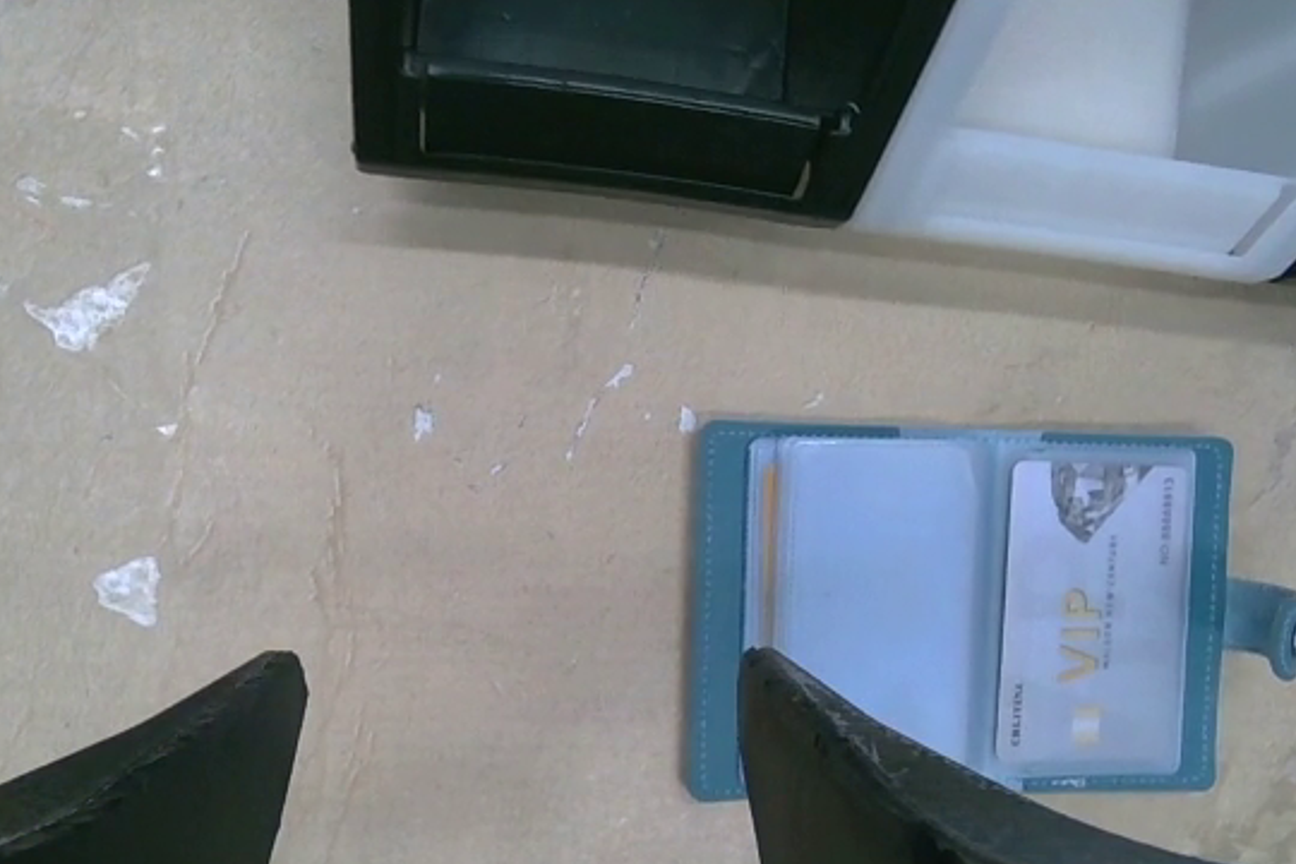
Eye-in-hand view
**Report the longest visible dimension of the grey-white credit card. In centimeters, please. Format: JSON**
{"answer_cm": 9.0}

